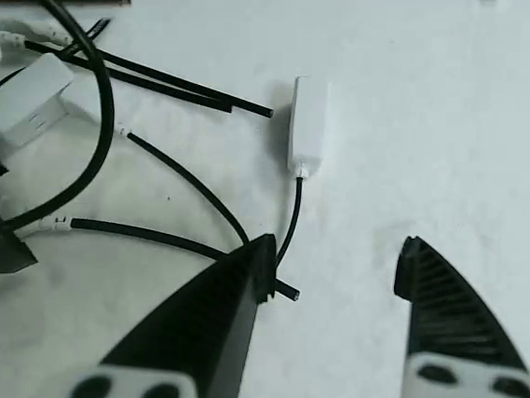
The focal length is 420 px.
- How big is the white outlet socket @ x=308, y=126 along its longest side?
- about 0.056 metres
- Tell me how wide the white outlet socket @ x=308, y=126 is.
- about 0.019 metres
- Tell me the distance from the viewpoint to the white outlet socket @ x=308, y=126.
- about 0.224 metres
